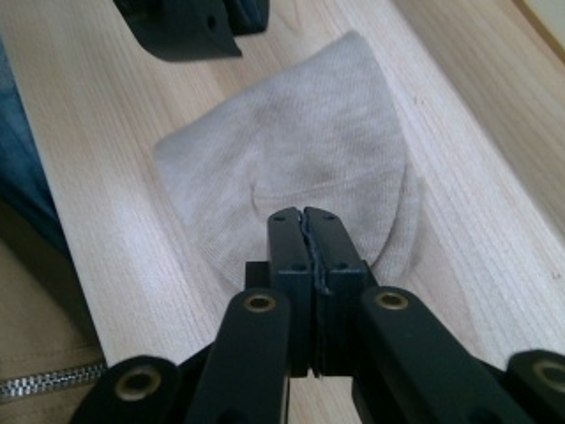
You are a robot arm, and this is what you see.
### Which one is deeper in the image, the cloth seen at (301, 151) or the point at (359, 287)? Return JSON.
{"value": "cloth seen at (301, 151)"}

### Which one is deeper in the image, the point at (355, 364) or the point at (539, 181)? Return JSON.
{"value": "point at (539, 181)"}

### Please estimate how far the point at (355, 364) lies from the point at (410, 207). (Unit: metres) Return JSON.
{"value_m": 0.092}

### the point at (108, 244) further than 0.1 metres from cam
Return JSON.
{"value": true}

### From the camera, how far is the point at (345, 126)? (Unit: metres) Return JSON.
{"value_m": 0.154}

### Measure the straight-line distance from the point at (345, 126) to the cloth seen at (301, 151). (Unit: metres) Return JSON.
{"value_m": 0.020}

